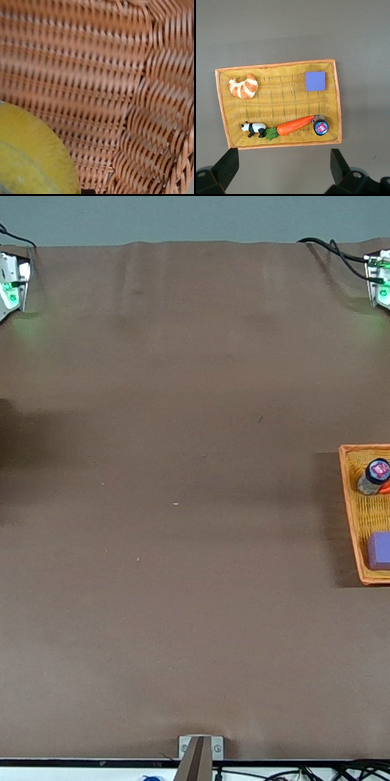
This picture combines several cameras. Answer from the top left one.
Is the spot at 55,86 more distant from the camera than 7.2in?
yes

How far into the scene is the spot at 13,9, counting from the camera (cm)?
20.9cm

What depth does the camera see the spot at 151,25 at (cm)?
21.9cm

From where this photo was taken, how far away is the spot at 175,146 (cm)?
20.5cm

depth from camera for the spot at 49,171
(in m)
0.116m

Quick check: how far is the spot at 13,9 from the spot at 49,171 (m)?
0.135m

